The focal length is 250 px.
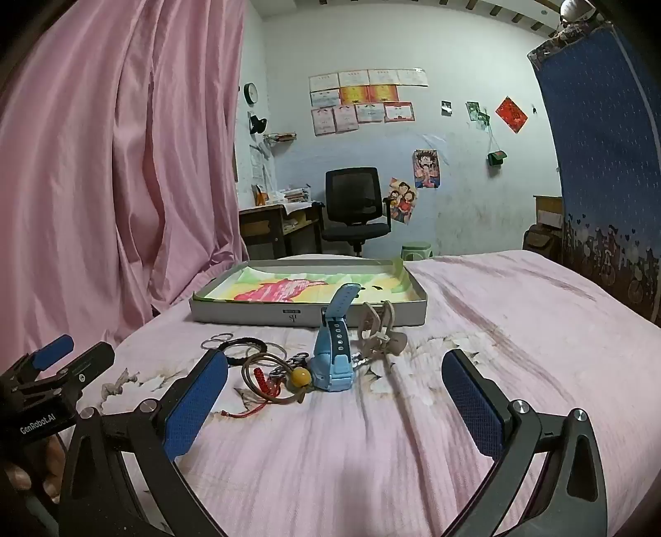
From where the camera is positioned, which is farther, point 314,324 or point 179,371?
point 314,324

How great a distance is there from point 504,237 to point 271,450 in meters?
2.67

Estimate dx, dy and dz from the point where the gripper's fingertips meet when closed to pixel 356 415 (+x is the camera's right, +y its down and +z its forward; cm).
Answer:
(1.8, 6.8, 4.5)

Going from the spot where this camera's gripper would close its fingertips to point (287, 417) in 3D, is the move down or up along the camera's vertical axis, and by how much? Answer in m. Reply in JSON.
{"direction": "down", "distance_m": 0.068}

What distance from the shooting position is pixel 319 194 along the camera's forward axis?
7.217ft

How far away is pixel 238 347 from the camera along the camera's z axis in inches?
10.24

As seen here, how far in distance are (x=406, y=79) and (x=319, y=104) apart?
0.88 m

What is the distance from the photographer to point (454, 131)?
6.142ft

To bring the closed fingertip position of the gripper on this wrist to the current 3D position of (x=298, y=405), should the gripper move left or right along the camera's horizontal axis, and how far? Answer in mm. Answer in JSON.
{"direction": "left", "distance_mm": 28}

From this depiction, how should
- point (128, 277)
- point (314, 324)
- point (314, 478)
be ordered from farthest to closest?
1. point (128, 277)
2. point (314, 324)
3. point (314, 478)

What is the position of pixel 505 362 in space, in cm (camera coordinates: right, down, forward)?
(17.4, 8.4, 20.1)

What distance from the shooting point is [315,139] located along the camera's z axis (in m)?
2.06

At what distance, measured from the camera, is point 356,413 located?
177 millimetres

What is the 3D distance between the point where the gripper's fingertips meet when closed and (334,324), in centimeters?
10.7

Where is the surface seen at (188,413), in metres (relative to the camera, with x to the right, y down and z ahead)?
(-0.049, 0.046, 0.068)

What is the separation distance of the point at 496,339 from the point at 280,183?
2.28 m

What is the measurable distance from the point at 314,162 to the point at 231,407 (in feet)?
7.45

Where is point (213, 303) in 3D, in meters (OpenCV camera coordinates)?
(-0.164, 0.035, 0.325)

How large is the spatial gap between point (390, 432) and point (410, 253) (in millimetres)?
1983

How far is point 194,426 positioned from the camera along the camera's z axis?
2.75 inches

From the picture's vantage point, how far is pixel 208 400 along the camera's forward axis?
0.273 ft

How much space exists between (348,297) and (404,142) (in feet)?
7.36

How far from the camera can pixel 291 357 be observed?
257 mm

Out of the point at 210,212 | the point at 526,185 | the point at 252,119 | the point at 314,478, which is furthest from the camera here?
the point at 526,185

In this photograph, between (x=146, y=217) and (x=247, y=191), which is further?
(x=247, y=191)

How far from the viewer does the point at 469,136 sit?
6.091 ft

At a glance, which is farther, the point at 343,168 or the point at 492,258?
the point at 343,168
